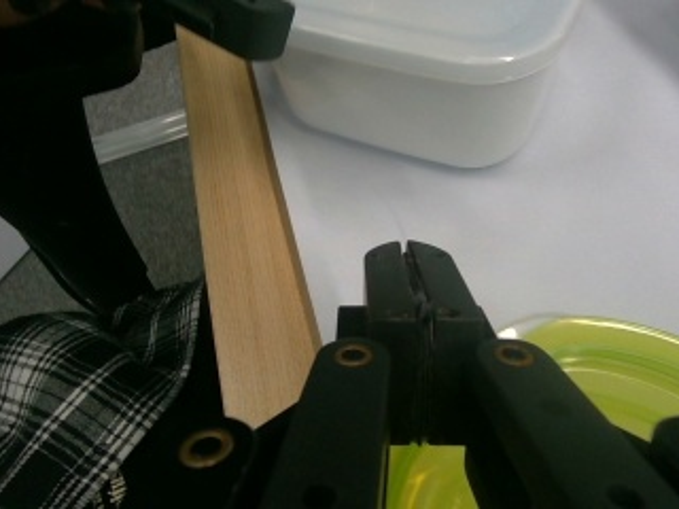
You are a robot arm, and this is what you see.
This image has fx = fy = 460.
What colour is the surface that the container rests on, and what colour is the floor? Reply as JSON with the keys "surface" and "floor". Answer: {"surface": "white", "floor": "grey"}
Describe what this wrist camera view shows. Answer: A black gripper with its jaws together points over a white surface edged by a strip of light wood. A white container sits ahead of it, and a shiny yellow-green round item is partly hidden behind the gripper. On the left there is black and white plaid fabric, with grey flooring beyond it.
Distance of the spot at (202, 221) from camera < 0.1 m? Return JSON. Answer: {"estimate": false}
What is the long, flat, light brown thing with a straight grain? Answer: It is a strip of wood.
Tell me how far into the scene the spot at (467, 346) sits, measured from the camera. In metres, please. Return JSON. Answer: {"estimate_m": 0.076}
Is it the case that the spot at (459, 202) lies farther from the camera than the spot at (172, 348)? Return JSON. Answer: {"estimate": false}
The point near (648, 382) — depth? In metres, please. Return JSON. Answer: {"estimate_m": 0.138}
